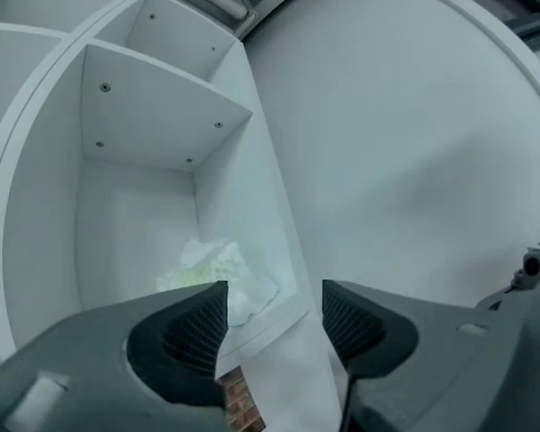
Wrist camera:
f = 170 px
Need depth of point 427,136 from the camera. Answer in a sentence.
Measured from the camera, point 427,136 is 30.6 cm away.
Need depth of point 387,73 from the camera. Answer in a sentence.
Measured from the camera, point 387,73 is 34.6 cm away.
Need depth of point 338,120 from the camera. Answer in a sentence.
Measured from the camera, point 338,120 is 47.7 cm away.
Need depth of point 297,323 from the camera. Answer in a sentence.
Measured from the camera, point 297,323 is 22.4 cm away.
